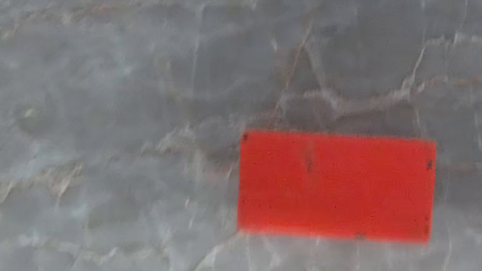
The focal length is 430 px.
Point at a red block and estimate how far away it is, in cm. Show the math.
Position in the image: (336, 185)
Edge pixels: (238, 181), (434, 192)
Apparent size = sqrt((434 - 238)^2 + (192 - 181)^2) = 196 px
True size: about 6.1 cm
Distance = focal length * true size / apparent size = 430 * 6.1 / 196 = 13.4 cm
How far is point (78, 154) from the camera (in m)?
0.150
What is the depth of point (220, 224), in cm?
14.9
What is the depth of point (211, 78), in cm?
14.8
